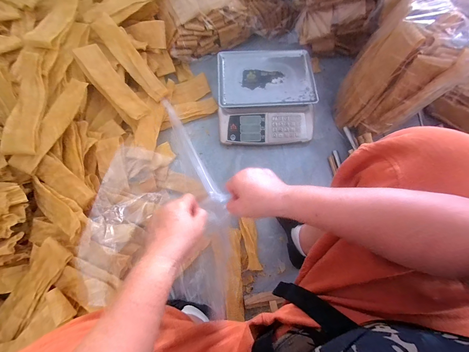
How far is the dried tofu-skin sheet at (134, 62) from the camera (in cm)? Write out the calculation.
Edges: (98, 16), (163, 98)
Real span: about 38.0 cm
Span in pixels = sqrt((163 - 98)^2 + (98 - 16)^2) = 105 px
Focal length: about 210 px
Depth = focal length * real span / span in pixels = 210 * 38.0 / 105 = 76.0 cm
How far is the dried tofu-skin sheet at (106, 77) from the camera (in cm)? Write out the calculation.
Edges: (80, 47), (139, 119)
Real span: about 32.6 cm
Span in pixels = sqrt((139 - 80)^2 + (119 - 47)^2) = 93 px
Depth = focal length * real span / span in pixels = 210 * 32.6 / 93 = 73.6 cm
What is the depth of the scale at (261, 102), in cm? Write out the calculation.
Edges: (217, 98), (318, 98)
Real span: about 37.4 cm
Span in pixels = 318 - 217 = 101 px
Depth = focal length * real span / span in pixels = 210 * 37.4 / 101 = 77.8 cm
